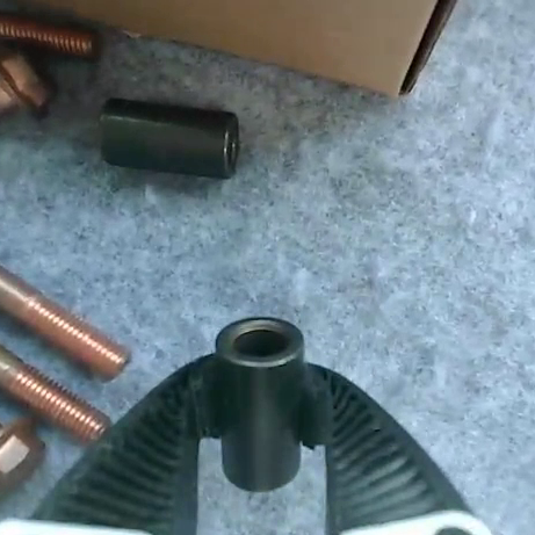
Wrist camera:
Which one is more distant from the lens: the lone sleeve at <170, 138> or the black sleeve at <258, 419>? the lone sleeve
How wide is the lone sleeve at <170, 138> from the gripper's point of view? 1.7 centimeters
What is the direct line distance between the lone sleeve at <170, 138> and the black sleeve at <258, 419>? 7.7 centimeters
